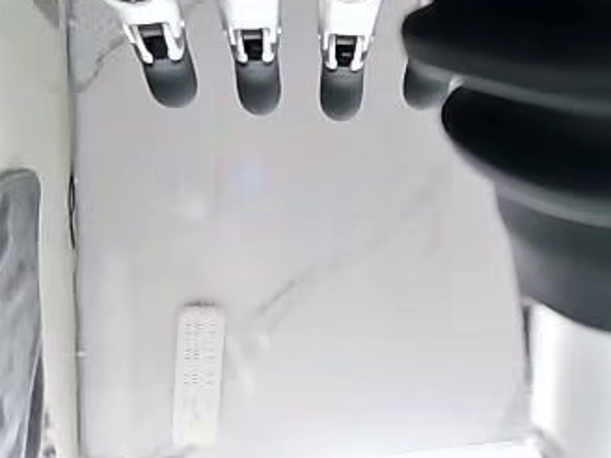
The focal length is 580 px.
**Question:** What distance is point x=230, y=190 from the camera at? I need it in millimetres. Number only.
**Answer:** 767

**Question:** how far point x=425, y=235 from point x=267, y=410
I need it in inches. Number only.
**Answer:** 13.4

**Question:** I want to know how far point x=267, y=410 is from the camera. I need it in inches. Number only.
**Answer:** 33.6

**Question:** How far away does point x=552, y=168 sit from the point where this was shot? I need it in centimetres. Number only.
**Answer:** 5.7

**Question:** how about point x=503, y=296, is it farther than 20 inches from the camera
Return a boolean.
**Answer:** true

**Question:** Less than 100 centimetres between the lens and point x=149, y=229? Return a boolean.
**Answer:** true

